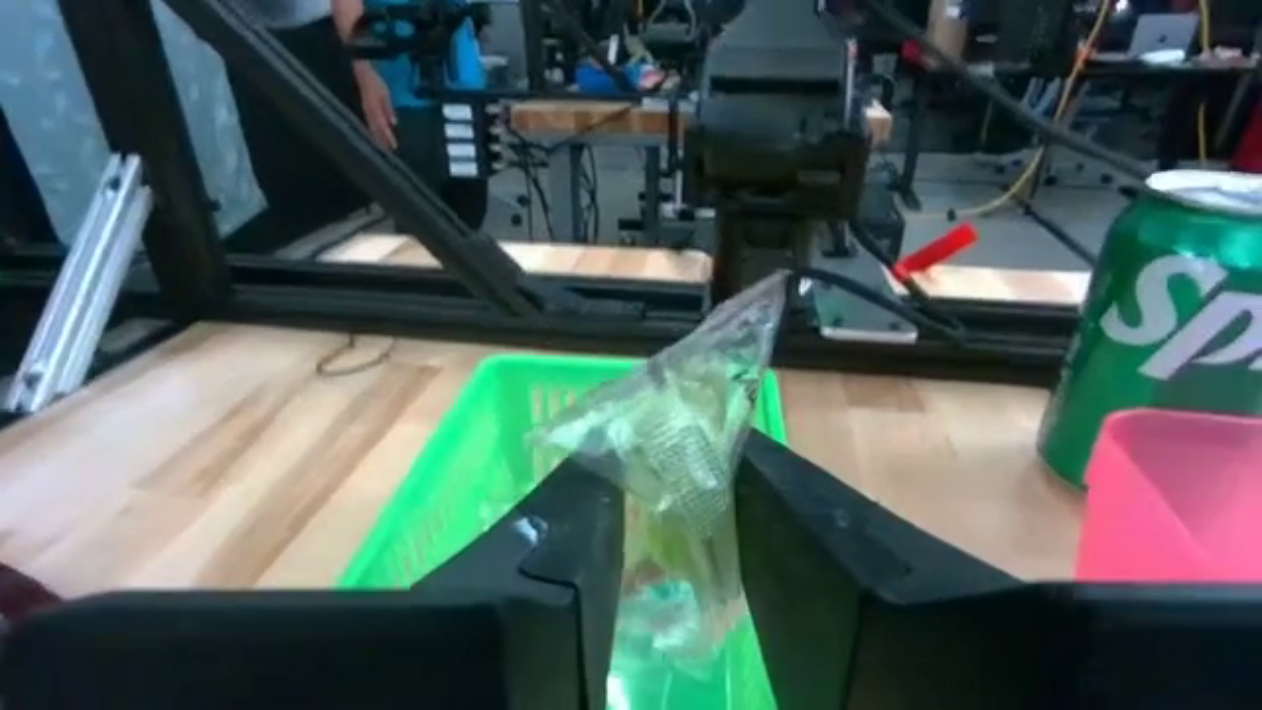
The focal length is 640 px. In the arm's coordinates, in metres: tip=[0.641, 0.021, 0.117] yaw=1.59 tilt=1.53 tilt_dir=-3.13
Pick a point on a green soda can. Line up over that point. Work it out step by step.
Green soda can: at (1164, 354)
Going straight down, the gripper lands at: (689, 459)
Gap right in the image: about 0.172 m
Gap up in the image: about 0.105 m
Image right, in the arm's axes = (cos(yaw), sin(yaw)) = (cos(1.59), sin(1.59)) = (-0.019, 1.000)
Image up, in the arm's axes = (-sin(yaw), cos(yaw)) = (-1.000, -0.019)
Move = gap right * image right + gap up * image up = 0.172 * (-0.019, 1.000) + 0.105 * (-1.000, -0.019) = (-0.108, 0.170) m
New position = tip + move = (0.641, 0.021) + (-0.108, 0.170) = (0.533, 0.191) m
Distance to move = sqrt((-0.108)^2 + 0.170^2) = 0.201 m
Lined up already (within 0.02 m)? 0.201 >= 0.02, so no
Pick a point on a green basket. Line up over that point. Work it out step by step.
Green basket: at (448, 503)
Going straight down, the gripper lands at: (689, 459)
Gap right in the image: about -0.065 m
Gap up in the image: about 0.073 m, ignoring height (the point only appears below the landing spot because of the viewpoint)
Image right, in the arm's axes = (cos(yaw), sin(yaw)) = (cos(1.59), sin(1.59)) = (-0.019, 1.000)
Image up, in the arm's axes = (-sin(yaw), cos(yaw)) = (-1.000, -0.019)
Move = gap right * image right + gap up * image up = -0.065 * (-0.019, 1.000) + 0.073 * (-1.000, -0.019) = (-0.072, -0.066) m
New position = tip + move = (0.641, 0.021) + (-0.072, -0.066) = (0.569, -0.045) m
Distance to move = sqrt((-0.072)^2 + (-0.066)^2) = 0.098 m
Lined up already (within 0.02 m)? 0.098 >= 0.02, so no
